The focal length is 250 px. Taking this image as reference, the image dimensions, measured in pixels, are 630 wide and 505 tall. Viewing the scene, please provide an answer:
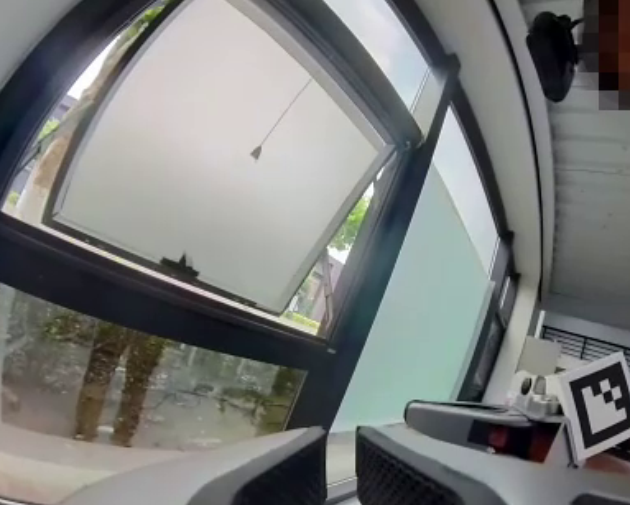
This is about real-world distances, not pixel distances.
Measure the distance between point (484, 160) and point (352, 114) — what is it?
4.093 ft

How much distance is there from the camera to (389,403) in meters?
1.057

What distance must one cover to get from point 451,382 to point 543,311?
9.568 feet

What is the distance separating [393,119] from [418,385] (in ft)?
4.470

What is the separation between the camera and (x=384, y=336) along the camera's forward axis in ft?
3.203

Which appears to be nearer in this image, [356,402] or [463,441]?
[463,441]

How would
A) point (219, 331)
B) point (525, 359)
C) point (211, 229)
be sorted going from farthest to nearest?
point (525, 359)
point (211, 229)
point (219, 331)

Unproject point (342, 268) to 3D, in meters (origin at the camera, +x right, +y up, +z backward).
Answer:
(0.094, -0.054, -0.840)

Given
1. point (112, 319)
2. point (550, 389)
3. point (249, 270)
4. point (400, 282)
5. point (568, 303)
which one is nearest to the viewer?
point (550, 389)

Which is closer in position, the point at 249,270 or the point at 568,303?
the point at 249,270

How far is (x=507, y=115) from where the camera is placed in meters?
1.171

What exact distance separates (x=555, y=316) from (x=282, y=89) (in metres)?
4.843

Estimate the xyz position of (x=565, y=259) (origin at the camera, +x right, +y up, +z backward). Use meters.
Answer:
(2.935, 0.093, -2.154)

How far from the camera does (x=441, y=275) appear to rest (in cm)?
126.5

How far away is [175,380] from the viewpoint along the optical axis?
1.933 ft

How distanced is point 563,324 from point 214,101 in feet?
16.563

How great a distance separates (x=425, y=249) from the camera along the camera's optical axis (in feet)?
3.725

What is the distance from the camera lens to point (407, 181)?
82.3 centimetres

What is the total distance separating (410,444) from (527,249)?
2.954 m

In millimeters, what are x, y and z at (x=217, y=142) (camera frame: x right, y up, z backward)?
(-274, 319, -690)

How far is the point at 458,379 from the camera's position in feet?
5.496

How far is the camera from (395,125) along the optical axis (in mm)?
818

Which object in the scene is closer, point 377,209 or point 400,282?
point 377,209
